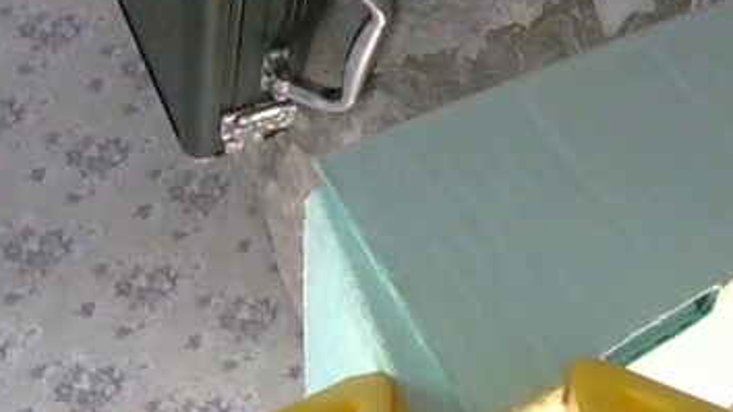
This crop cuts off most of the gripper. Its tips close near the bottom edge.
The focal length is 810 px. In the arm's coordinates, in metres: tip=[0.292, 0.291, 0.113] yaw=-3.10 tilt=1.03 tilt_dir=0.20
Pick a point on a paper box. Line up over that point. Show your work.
Paper box: at (622, 166)
Going straight down, the gripper lands at: (684, 304)
Offset right in the picture ≈ -0.014 m
Offset up in the picture ≈ 0.013 m
Picture right, in the arm's axes = (cos(yaw), sin(yaw)) = (cos(-3.10), sin(-3.10)) = (-0.999, -0.042)
Picture up, in the arm's axes = (-sin(yaw), cos(yaw)) = (0.042, -0.999)
Move = offset right * picture right + offset up * picture up = -0.014 * (-0.999, -0.042) + 0.013 * (0.042, -0.999) = (0.015, -0.012) m
New position = tip + move = (0.292, 0.291) + (0.015, -0.012) = (0.307, 0.279) m
Length of the move = sqrt(0.015^2 + (-0.012)^2) = 0.019 m
Lined up before the move (within 0.02 m)? 0.019 < 0.02, so yes
